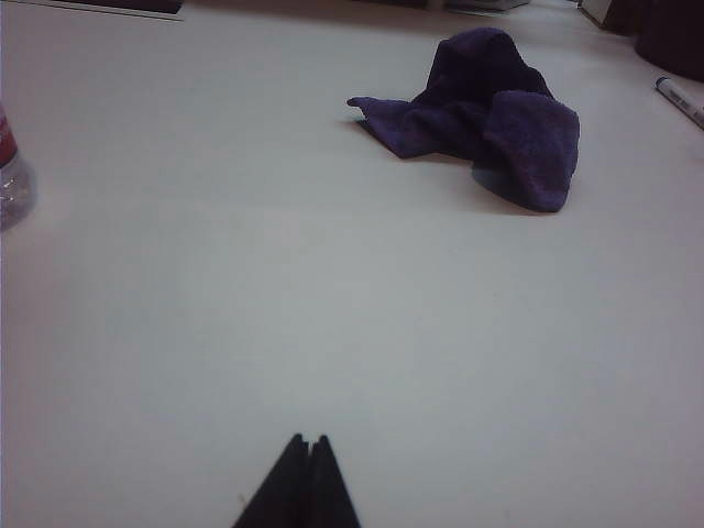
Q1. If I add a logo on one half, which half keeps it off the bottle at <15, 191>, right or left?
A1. Right

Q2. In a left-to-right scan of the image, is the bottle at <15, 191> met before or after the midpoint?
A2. Before

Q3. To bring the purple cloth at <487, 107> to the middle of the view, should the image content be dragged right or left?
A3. Left

